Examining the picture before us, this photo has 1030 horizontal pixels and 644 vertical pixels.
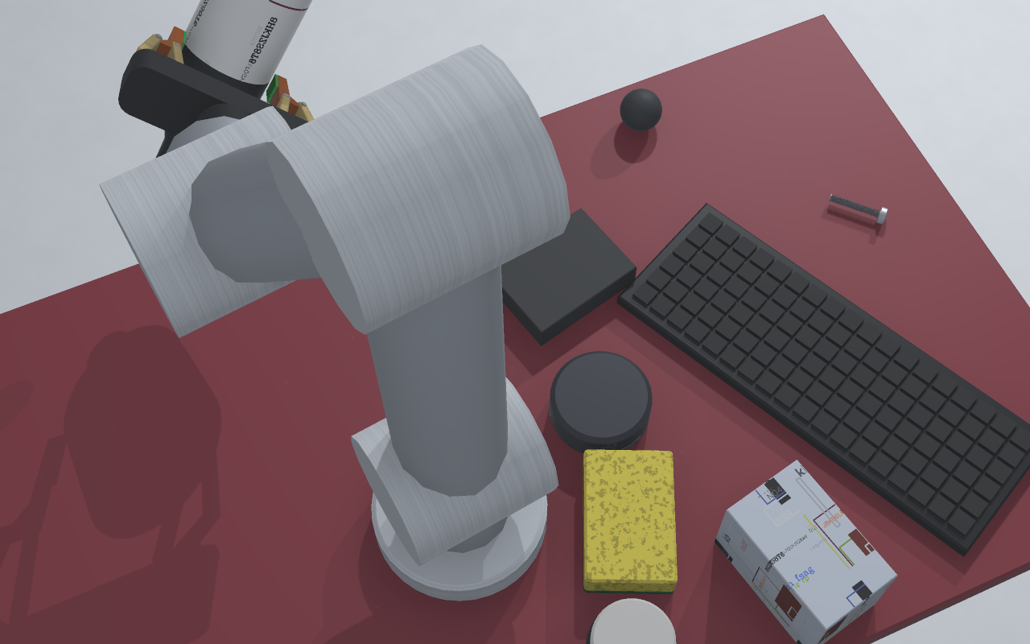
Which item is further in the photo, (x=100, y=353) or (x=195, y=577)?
(x=100, y=353)

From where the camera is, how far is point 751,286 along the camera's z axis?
1.20 meters

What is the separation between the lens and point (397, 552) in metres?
1.07

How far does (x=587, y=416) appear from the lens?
3.686ft

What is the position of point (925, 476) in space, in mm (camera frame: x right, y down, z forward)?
(336, 126, 1116)

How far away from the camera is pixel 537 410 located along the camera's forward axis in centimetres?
116.5

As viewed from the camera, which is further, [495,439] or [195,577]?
[195,577]

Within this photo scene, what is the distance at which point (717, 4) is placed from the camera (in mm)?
2427

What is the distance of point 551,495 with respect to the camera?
3.703ft

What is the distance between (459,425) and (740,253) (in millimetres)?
447

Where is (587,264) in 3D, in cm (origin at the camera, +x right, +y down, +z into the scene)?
(6.4, -5.1, 120.0)

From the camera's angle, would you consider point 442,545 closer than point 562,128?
Yes

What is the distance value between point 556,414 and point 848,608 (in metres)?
0.28

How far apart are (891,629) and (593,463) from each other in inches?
10.61

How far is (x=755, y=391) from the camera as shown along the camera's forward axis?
45.52 inches

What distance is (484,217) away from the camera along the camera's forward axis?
2.152ft

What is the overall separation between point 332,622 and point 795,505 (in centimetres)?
37.3
